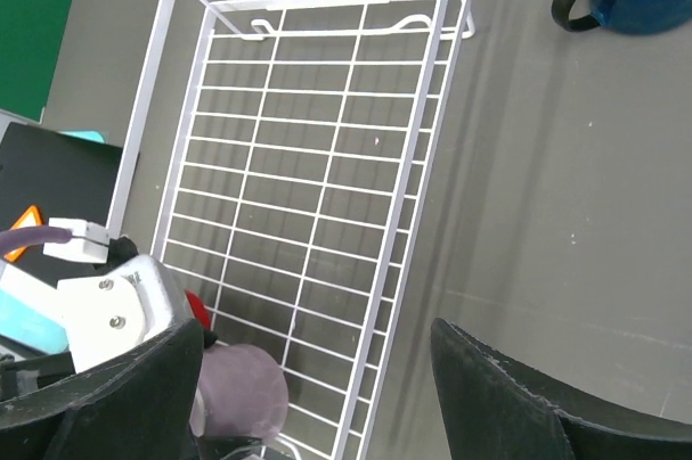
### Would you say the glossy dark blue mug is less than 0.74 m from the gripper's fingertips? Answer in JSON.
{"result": true}

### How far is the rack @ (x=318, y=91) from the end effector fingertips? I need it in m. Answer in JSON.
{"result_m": 0.343}

